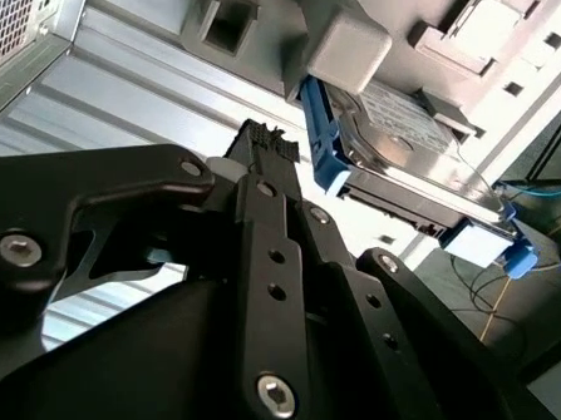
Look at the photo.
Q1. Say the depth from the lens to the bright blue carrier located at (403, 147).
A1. 261 mm

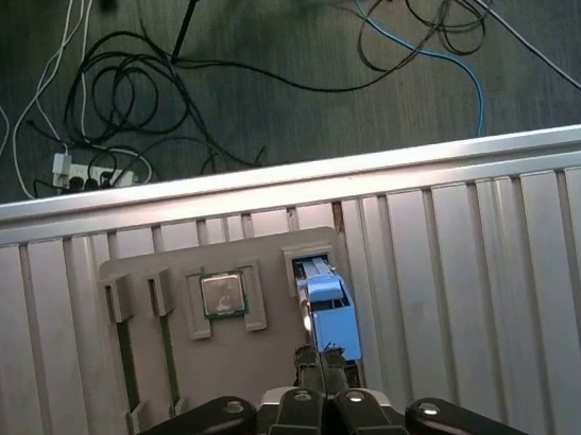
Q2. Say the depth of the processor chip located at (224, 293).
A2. 348 mm

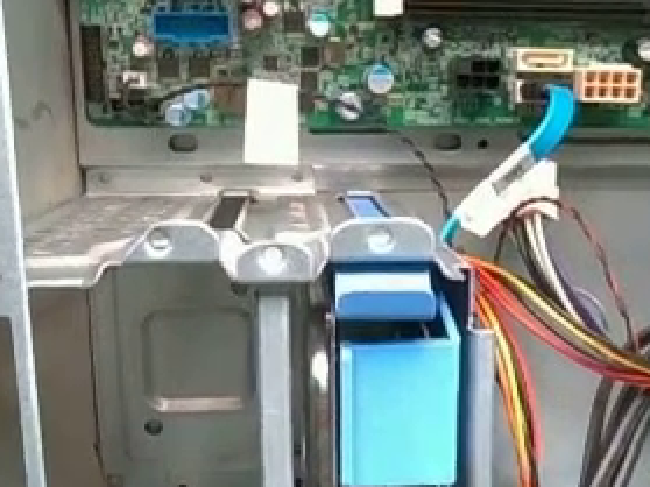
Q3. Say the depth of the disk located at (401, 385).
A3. 159 mm

